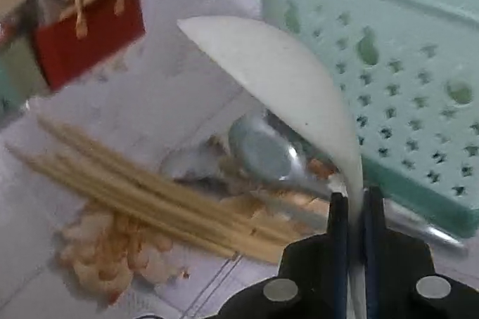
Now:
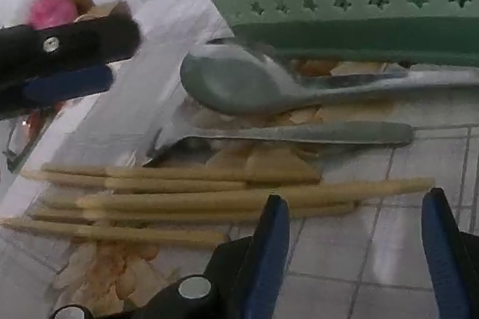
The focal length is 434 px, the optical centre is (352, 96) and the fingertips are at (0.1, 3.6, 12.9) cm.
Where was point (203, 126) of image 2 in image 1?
[225, 171]
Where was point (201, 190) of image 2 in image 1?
[217, 219]
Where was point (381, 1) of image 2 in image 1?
[384, 154]
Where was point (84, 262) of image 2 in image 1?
[98, 227]
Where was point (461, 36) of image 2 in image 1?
[422, 197]
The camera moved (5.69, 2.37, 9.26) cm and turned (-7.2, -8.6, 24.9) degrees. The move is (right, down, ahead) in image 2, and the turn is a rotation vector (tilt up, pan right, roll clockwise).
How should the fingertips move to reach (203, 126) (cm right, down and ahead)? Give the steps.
Same point in image 1: (225, 171)
Lens distortion: small
Without the rotation = (225, 171) rotated by (7.2, 8.6, -24.9) degrees = (323, 147)
Shift in x = 323 - 203 = 120 px
Pixels from centre = 323 - 352 = -29 px
Depth = (focal length × move right - pixels from centre × move ahead) / shift = (434 × 5.69 - (-29) × 9.26) / 120 = (2469.46 - (-268.54)) / 120 = 2738 / 120 = 22.8 cm
Right of the camera ≈ -8.2 cm
Down from the camera ≈ 1.6 cm
From the fingertips = (right, down, depth) - fingertips = (-8.2, 1.6, 22.8) - (0.1, 3.6, 12.9) = (-8.3, -2.0, 9.9) cm
Between the fingers? no
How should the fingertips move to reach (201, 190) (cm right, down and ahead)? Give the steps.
Same point in image 1: (217, 219)
Lens distortion: significant, but it mostly cancels in the depth
Without the rotation = (217, 219) rotated by (7.2, 8.6, -24.9) degrees = (336, 190)
Shift in x = 336 - 201 = 135 px
Pixels from centre = 336 - 352 = -16 px
Depth = (focal length × move right - pixels from centre × move ahead) / shift = (434 × 5.69 - (-16) × 9.26) / 135 = (2469.46 - (-148.16)) / 135 = 2617.62 / 135 = 19.4 cm
Right of the camera ≈ -7.2 cm
Down from the camera ≈ 4.4 cm
From the fingertips = (right, down, depth) - fingertips = (-7.2, 4.4, 19.4) - (0.1, 3.6, 12.9) = (-7.3, 0.8, 6.5) cm
Between the fingers? no
